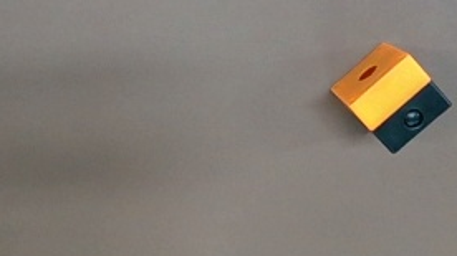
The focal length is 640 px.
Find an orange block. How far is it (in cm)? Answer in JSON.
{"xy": [389, 78], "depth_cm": 57.6}
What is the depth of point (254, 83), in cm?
65.0
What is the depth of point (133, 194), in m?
0.673
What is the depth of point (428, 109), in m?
0.582
